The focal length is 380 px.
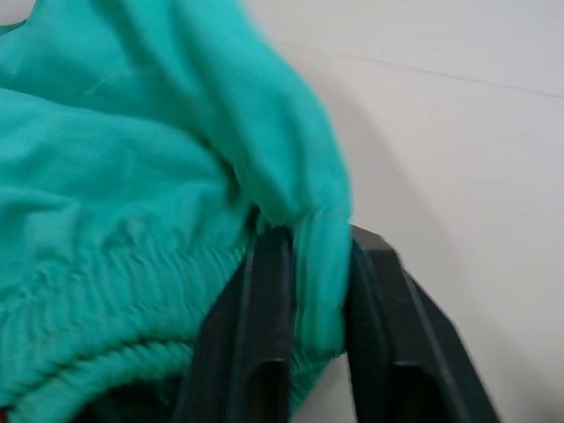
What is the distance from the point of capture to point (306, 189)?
8.1 centimetres

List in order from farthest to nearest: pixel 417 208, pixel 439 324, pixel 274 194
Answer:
pixel 417 208, pixel 274 194, pixel 439 324

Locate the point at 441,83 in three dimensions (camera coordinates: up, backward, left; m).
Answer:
(0.070, -0.205, -0.087)

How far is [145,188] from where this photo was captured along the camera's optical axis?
0.111 m

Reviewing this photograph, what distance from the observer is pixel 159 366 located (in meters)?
0.076

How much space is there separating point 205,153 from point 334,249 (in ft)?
0.189

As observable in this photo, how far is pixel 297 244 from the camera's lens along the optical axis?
0.075 metres

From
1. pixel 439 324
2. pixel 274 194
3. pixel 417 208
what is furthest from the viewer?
pixel 417 208

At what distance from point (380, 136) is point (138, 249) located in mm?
125

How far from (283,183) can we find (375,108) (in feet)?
0.421

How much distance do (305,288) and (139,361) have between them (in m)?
0.036

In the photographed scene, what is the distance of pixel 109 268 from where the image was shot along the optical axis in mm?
88

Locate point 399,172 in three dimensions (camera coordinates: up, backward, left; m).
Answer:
(0.017, -0.161, -0.050)

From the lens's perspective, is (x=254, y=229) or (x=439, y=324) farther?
(x=254, y=229)

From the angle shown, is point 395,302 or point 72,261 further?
point 72,261

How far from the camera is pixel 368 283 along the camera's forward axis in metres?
0.066

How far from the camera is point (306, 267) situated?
0.237 ft

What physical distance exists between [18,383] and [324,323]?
5.9cm

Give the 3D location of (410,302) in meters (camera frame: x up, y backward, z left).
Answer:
(-0.015, -0.064, -0.022)

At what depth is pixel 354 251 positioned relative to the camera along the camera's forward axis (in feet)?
0.239

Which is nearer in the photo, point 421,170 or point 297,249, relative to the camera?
point 297,249

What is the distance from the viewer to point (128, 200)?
109 millimetres

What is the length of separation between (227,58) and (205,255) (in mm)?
50
